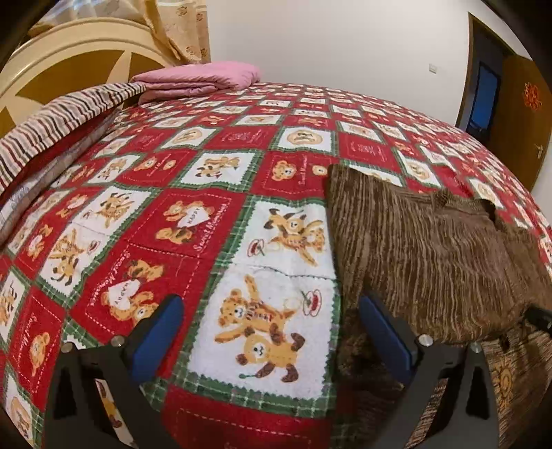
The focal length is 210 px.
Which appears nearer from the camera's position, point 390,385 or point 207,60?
point 390,385

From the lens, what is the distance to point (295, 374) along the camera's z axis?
0.089 m

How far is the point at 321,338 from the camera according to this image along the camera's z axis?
10.3 cm

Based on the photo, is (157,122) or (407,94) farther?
(407,94)

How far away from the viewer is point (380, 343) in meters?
0.078

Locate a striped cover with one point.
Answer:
(58, 117)

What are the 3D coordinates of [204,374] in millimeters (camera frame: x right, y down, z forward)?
(-33, 70, 87)

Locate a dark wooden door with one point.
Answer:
(517, 104)

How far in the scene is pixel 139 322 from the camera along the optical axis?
7.6 centimetres

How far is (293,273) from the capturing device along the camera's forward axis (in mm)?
133

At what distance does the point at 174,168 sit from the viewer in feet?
0.767

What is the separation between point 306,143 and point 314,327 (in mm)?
245

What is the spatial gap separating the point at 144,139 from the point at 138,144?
0.021 meters

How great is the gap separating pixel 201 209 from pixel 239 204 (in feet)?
0.112

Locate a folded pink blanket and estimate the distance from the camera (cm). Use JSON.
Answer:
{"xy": [196, 79], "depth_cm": 59.6}

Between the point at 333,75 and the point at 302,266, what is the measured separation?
6.081 ft

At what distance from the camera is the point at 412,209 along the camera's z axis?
0.556 ft

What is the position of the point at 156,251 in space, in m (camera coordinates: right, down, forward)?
(-0.086, 0.012, 0.144)

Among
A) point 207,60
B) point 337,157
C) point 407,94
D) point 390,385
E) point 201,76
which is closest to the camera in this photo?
point 390,385

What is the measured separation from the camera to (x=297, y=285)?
127 millimetres
